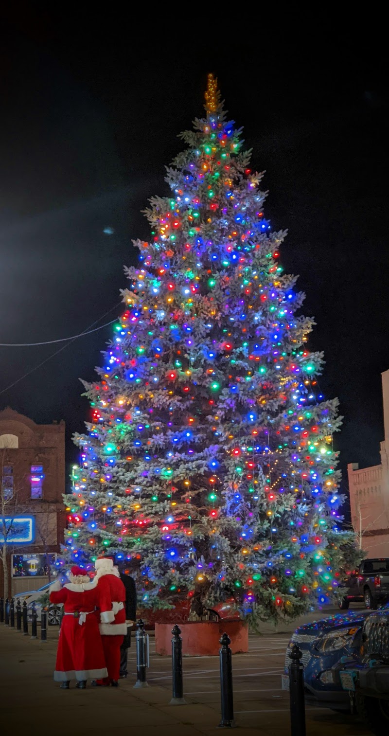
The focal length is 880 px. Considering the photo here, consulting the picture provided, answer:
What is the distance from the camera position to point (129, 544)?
17453 mm

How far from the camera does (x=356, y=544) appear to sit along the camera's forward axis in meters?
19.4

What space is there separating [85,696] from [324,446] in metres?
8.51

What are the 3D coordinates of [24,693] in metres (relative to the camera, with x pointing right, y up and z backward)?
(-2.26, -4.31, -11.62)

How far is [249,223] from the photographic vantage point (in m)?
18.8

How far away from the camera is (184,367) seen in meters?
18.1

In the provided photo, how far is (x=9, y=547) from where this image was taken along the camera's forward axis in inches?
2062

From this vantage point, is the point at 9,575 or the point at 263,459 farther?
the point at 9,575

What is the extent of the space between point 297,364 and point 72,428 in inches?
1635

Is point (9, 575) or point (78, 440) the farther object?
point (9, 575)

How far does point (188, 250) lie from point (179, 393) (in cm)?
300

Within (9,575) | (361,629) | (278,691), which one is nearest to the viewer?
(361,629)

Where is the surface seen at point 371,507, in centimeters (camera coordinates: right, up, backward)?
(987, -776, -4900)

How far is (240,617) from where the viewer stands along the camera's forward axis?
16000 mm

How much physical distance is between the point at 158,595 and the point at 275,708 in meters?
7.65

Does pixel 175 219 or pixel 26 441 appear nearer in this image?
pixel 175 219

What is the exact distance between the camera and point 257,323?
18.0 m

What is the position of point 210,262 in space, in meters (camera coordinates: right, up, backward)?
(0.35, 2.23, -18.61)

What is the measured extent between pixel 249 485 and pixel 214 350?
2.77 metres

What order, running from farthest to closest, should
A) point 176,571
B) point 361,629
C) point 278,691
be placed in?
point 176,571, point 278,691, point 361,629

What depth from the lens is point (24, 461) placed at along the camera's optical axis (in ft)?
178

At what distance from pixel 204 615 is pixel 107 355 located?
19.5 ft

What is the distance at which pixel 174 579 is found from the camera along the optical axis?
54.7 feet
